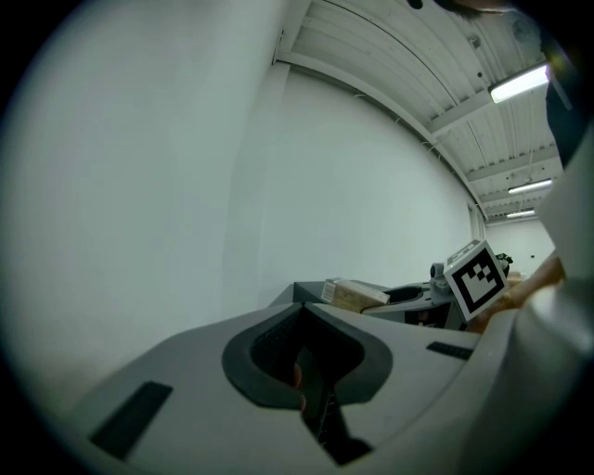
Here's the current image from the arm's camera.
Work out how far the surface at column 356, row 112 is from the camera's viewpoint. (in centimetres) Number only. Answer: 96.4
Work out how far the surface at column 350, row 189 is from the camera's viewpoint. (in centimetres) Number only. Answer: 82.8
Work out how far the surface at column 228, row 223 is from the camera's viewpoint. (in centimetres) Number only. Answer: 53.8
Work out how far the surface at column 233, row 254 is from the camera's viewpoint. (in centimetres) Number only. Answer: 53.2
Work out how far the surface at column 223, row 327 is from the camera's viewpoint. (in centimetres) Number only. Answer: 6.0
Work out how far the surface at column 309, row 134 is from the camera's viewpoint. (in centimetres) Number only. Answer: 77.9
